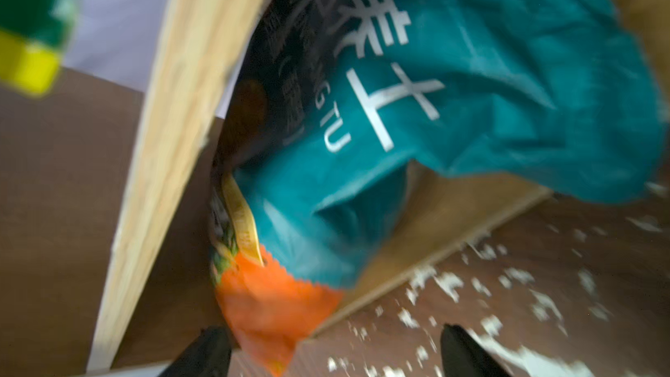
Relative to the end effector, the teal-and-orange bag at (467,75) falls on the right.
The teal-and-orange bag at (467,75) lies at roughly 90 mm from the camera.
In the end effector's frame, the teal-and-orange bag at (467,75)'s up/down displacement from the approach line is 78 mm up.
